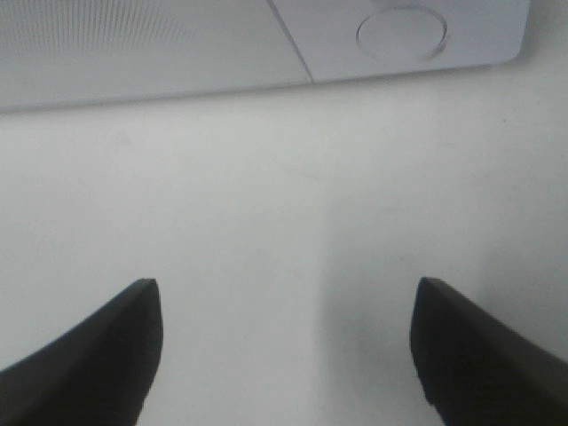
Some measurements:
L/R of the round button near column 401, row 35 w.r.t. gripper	right
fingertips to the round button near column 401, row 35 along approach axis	90 mm
